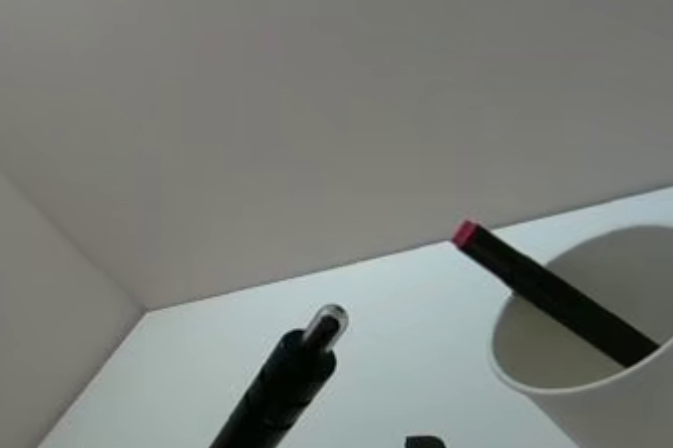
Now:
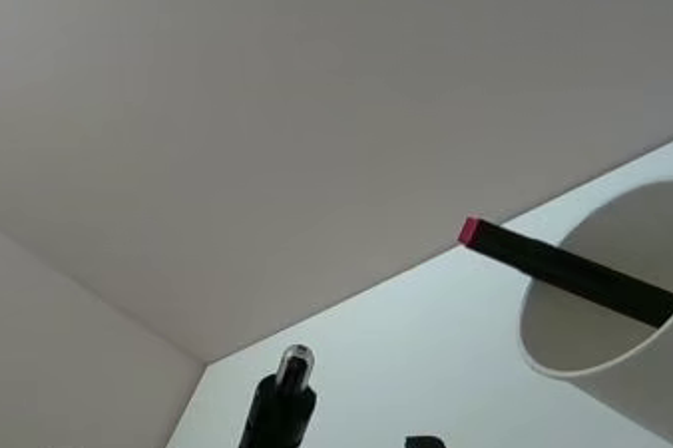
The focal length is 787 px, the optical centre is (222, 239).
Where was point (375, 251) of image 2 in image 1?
[342, 235]
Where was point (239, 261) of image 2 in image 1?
[205, 216]
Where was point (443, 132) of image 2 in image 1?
[439, 133]
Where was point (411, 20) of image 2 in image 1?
[437, 16]
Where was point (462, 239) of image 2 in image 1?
[456, 240]
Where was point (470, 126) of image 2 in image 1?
[468, 133]
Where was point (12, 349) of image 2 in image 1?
out of view
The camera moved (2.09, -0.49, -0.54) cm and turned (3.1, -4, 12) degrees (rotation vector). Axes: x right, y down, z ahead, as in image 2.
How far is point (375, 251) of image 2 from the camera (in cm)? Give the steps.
Same point in image 1: (342, 235)
Lens distortion: small
Without the rotation = (342, 235) rotated by (-3.1, 4, -12) degrees = (400, 247)
Parallax in x = 400 - 375 = 25 px
Pixels from centre = 400 - 222 = 178 px
Depth = (focal length * move right - pixels from centre * move ahead) / parallax = (787 * 2.09 - 178 * (-0.54)) / 25 = (1644.83 - (-96.12)) / 25 = 1740.95 / 25 = 69.6 cm
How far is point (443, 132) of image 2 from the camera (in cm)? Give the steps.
Same point in image 1: (439, 133)
Lens distortion: small
Without the rotation = (439, 133) rotated by (-3.1, 4, -12) degrees = (474, 125)
Parallax in x = 474 - 443 = 31 px
Pixels from centre = 474 - 222 = 252 px
Depth = (focal length * move right - pixels from centre * move ahead) / parallax = (787 * 2.09 - 252 * (-0.54)) / 31 = (1644.83 - (-136.08)) / 31 = 1780.91 / 31 = 57.4 cm
